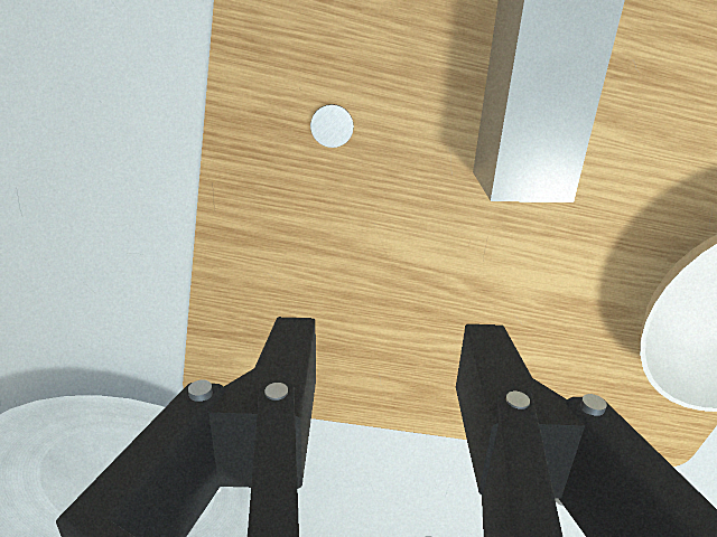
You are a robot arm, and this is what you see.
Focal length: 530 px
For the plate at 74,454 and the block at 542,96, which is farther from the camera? The plate.
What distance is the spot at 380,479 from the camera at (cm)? 45.1 cm.
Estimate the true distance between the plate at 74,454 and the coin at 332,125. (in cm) 32.9 cm.
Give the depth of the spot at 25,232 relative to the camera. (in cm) 32.6 cm.
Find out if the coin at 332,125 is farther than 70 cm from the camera No.
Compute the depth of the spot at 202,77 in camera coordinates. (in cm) 28.4 cm.
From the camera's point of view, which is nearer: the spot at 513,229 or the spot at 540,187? The spot at 540,187.
